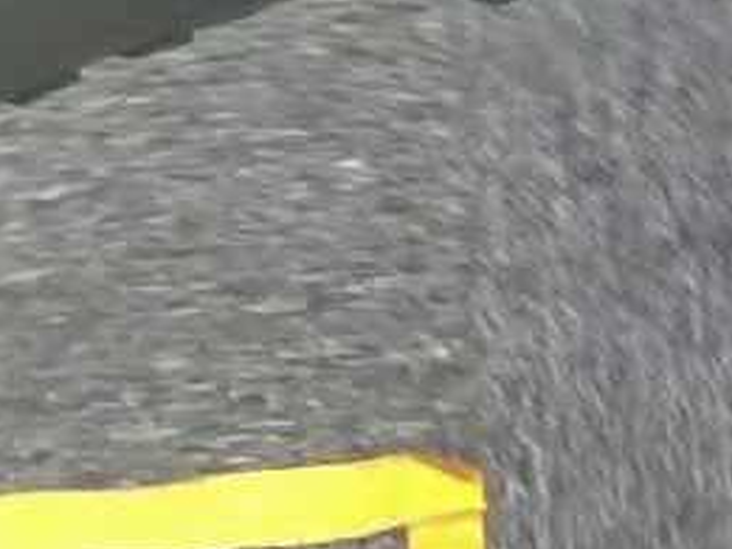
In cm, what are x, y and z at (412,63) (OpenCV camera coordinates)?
(2.6, -11.1, 64.9)

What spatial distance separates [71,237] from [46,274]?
0.021 meters

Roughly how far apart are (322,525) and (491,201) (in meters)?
0.178

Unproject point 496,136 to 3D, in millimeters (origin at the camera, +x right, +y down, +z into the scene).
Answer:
(69, -72, 640)

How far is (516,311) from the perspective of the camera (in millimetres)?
626

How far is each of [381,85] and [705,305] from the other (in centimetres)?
20.5

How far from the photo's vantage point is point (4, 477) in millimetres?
627

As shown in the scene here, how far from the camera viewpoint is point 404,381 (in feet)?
2.049

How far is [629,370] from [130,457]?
241 mm

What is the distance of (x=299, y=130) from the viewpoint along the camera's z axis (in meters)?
0.646

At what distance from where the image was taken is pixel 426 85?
0.647 m

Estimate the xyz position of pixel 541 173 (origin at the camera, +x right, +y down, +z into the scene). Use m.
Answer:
(0.092, -0.053, 0.636)

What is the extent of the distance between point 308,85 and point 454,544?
24.3 centimetres

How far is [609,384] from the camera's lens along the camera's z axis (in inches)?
24.32

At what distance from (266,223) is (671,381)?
21.9 cm

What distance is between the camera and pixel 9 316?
639mm

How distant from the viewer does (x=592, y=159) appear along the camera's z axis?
0.636 metres

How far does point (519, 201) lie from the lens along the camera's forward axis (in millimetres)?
635
